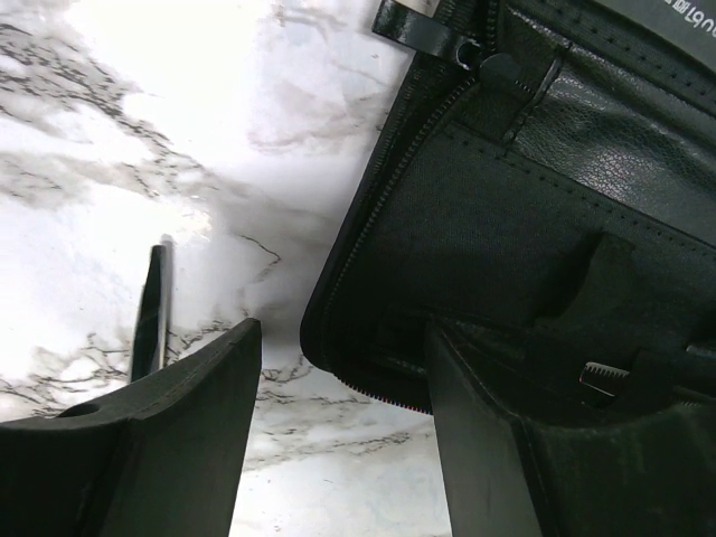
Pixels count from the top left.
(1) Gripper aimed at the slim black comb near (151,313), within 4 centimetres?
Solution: No
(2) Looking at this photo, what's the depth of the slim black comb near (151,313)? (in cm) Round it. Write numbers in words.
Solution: Fourteen centimetres
